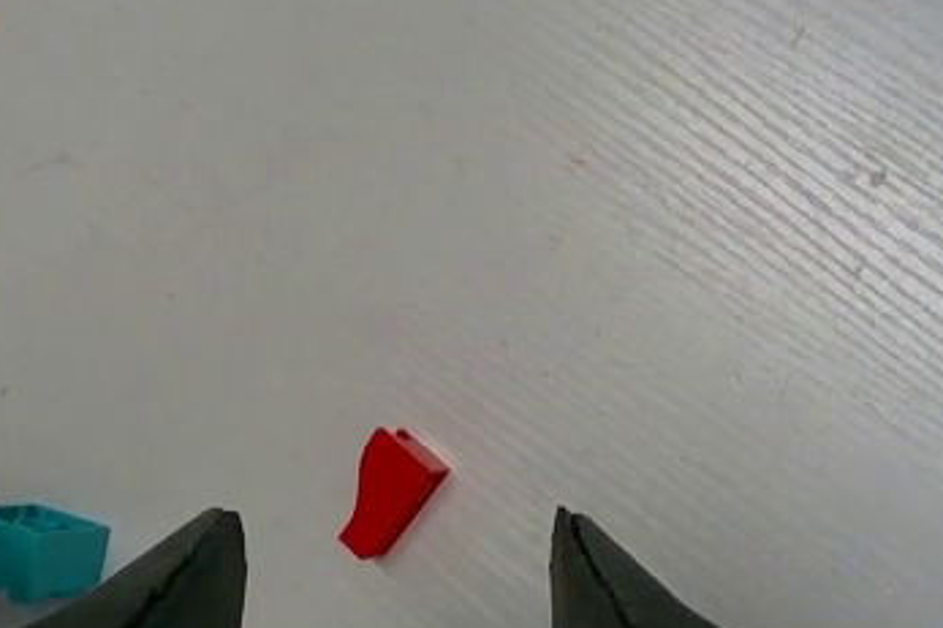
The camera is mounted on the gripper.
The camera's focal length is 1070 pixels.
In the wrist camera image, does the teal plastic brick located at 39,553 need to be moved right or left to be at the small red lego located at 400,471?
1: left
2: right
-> 2: right
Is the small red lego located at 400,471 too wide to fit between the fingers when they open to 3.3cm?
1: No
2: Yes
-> 1: No
